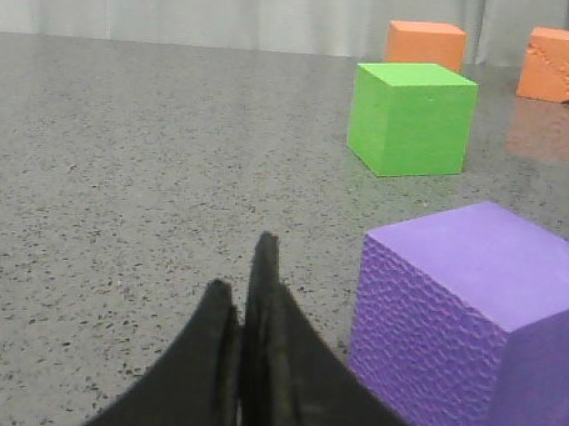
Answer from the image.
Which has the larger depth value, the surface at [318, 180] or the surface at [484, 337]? the surface at [318, 180]
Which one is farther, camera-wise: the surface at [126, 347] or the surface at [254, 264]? the surface at [126, 347]
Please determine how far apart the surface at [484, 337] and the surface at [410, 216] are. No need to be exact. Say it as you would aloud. nineteen centimetres
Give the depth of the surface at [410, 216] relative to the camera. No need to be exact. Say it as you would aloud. thirty-six centimetres
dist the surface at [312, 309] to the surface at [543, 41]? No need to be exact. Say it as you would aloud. forty-four centimetres
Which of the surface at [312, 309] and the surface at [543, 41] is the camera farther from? the surface at [543, 41]
